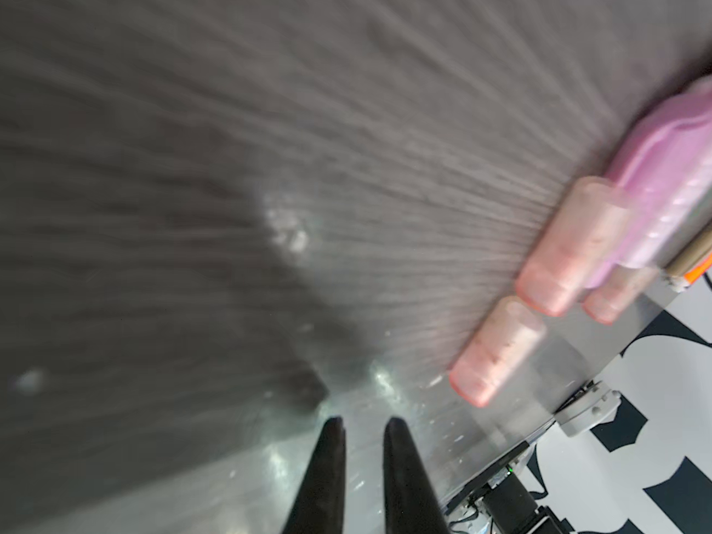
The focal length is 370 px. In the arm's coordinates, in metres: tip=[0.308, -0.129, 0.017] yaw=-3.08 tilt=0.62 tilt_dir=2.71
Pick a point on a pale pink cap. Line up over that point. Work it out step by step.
Pale pink cap: at (511, 332)
Spot straight below the gripper: (341, 412)
Gap right in the image ≈ 0.055 m
Gap up in the image ≈ 0.003 m
Image right, in the arm's axes = (cos(yaw), sin(yaw)) = (cos(-3.08), sin(-3.08)) = (-0.998, -0.062)
Image up, in the arm's axes = (-sin(yaw), cos(yaw)) = (0.062, -0.998)
Move = gap right * image right + gap up * image up = 0.055 * (-0.998, -0.062) + 0.003 * (0.062, -0.998) = (-0.055, -0.006) m
Goal = tip + move = (0.308, -0.129) + (-0.055, -0.006) = (0.253, -0.135) m
Distance to move = sqrt((-0.055)^2 + (-0.006)^2) = 0.055 m
Already lined up (within 0.02 m)? 0.055 >= 0.02, so no
